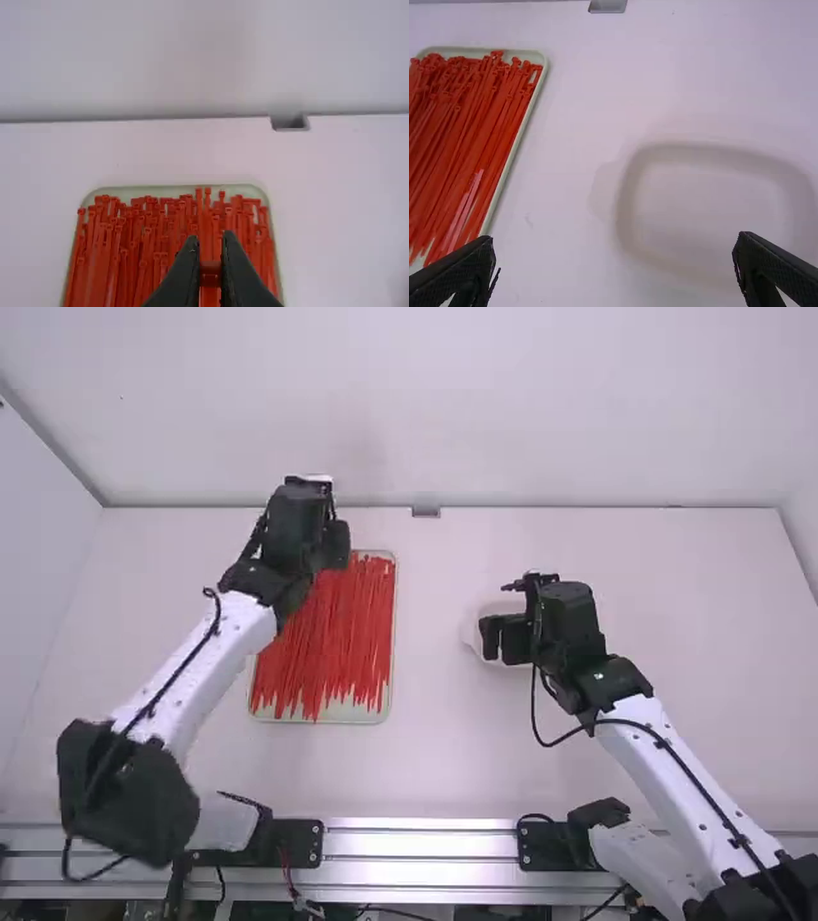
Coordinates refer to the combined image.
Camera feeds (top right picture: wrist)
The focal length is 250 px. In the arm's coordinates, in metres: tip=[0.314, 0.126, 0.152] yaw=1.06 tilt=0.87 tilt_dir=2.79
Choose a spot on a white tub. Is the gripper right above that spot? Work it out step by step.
White tub: at (702, 205)
Going straight down, the gripper lands at: (648, 257)
Offset right in the image ≈ 0.062 m
Offset up in the image ≈ 0.053 m
Image right, in the arm's axes = (cos(yaw), sin(yaw)) = (cos(1.06), sin(1.06)) = (0.489, 0.872)
Image up, in the arm's axes = (-sin(yaw), cos(yaw)) = (-0.872, 0.489)
Move = offset right * image right + offset up * image up = 0.062 * (0.489, 0.872) + 0.053 * (-0.872, 0.489) = (-0.016, 0.080) m
Goal = tip + move = (0.314, 0.126) + (-0.016, 0.080) = (0.298, 0.206) m
Distance to move = sqrt((-0.016)^2 + 0.080^2) = 0.082 m
Lined up (within 0.02 m)? 0.082 >= 0.02, so no
